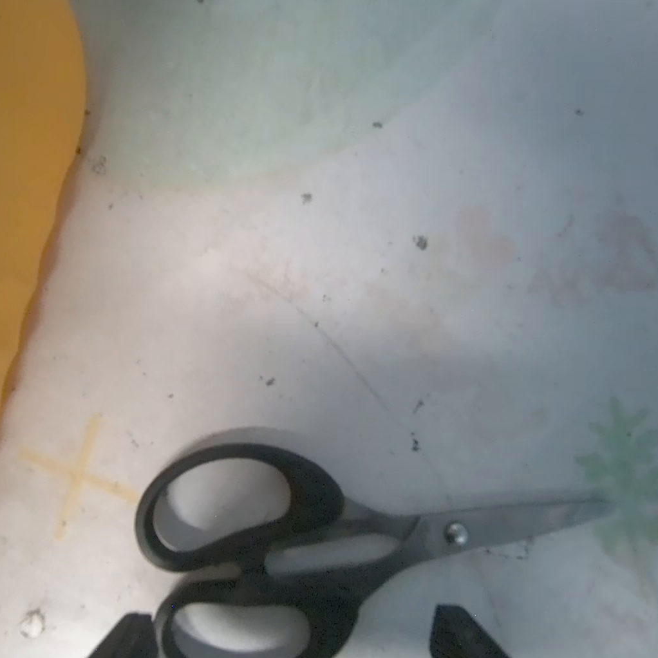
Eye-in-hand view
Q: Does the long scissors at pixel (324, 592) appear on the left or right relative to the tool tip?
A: Right.
